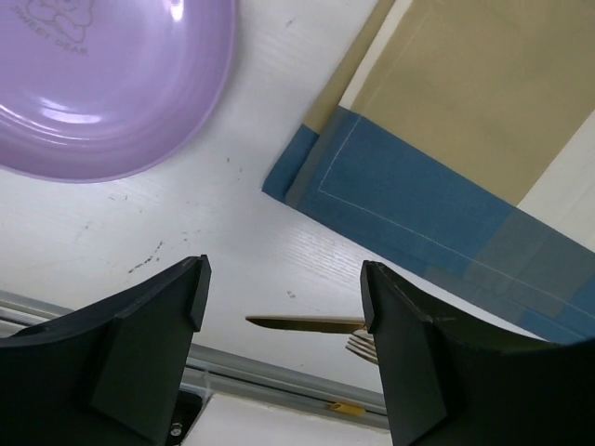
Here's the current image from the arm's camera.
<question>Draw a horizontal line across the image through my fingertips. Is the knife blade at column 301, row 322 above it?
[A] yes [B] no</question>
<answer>B</answer>
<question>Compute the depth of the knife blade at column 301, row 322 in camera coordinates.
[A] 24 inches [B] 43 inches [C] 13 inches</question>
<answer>C</answer>
